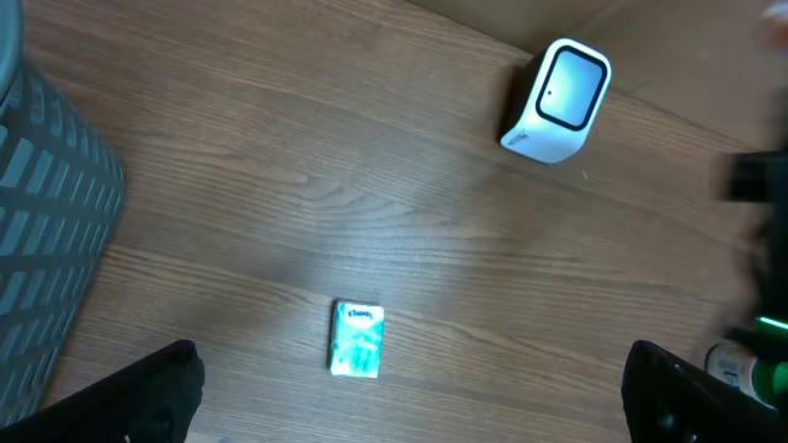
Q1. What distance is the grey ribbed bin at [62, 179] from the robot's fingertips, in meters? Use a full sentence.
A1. Right now, the grey ribbed bin at [62, 179] is 0.267 m from the gripper tips.

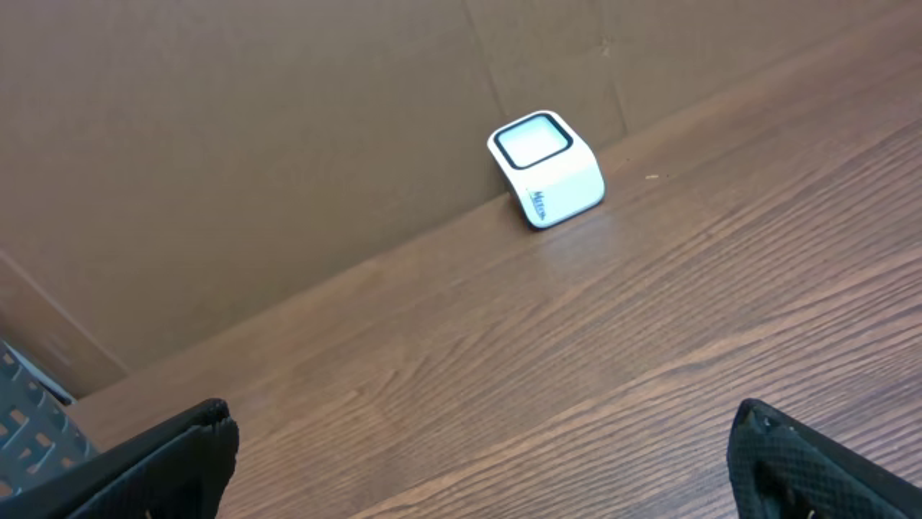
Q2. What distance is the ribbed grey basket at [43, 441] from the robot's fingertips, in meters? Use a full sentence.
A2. Right now, the ribbed grey basket at [43, 441] is 0.330 m from the gripper tips.

